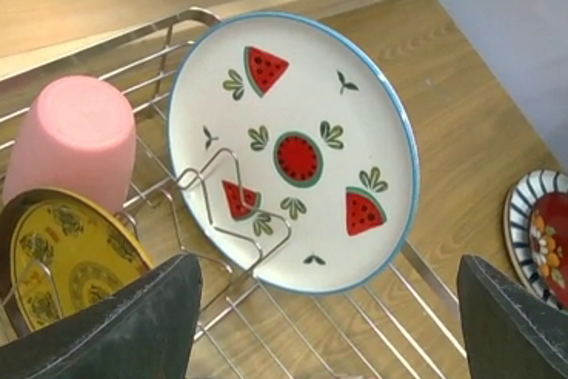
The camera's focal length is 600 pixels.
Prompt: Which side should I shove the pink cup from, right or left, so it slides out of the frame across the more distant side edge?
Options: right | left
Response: left

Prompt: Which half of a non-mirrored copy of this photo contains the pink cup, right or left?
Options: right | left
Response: left

